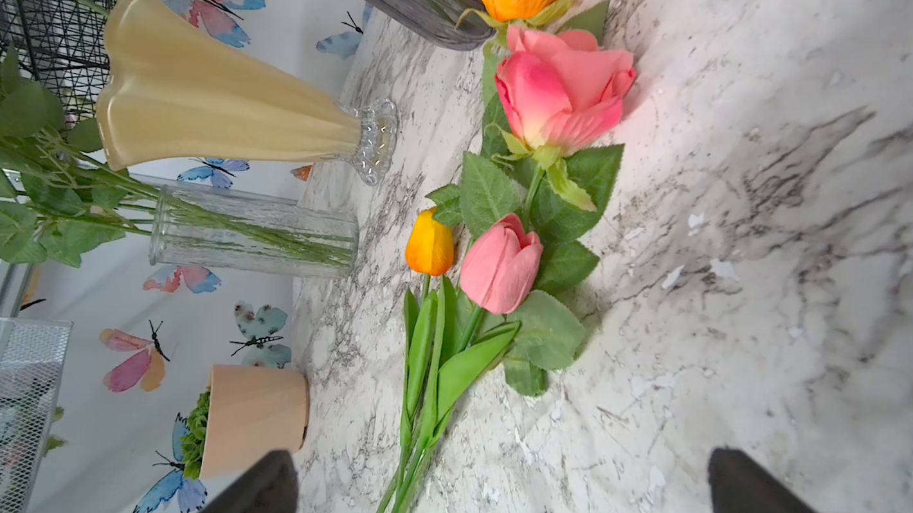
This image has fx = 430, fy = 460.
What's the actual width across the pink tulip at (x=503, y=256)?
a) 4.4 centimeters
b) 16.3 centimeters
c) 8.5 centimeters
a
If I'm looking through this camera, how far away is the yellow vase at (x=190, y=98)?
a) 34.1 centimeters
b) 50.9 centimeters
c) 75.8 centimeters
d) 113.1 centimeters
a
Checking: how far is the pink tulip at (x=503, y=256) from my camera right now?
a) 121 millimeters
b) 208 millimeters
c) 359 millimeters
b
